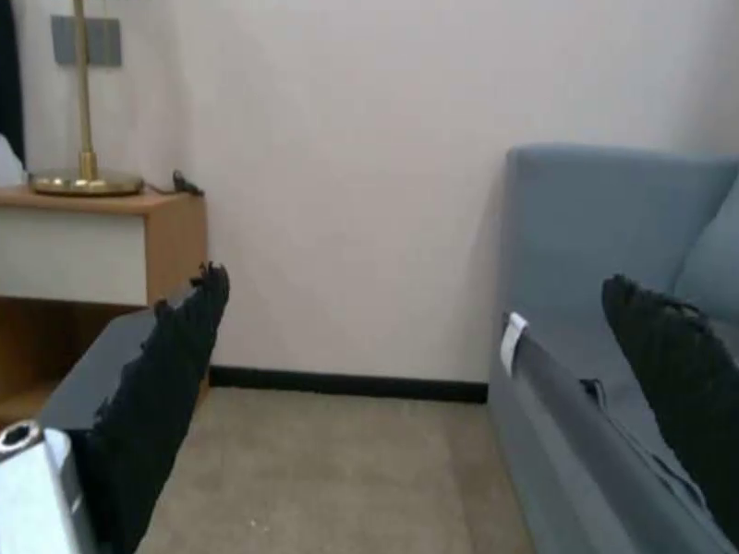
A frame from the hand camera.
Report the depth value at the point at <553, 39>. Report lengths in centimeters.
119.1

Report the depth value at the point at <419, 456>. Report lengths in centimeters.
110.6

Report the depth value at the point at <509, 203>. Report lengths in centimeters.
116.3

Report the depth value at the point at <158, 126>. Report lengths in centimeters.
125.9

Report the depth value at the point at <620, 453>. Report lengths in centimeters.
54.4

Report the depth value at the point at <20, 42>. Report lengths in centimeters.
122.4

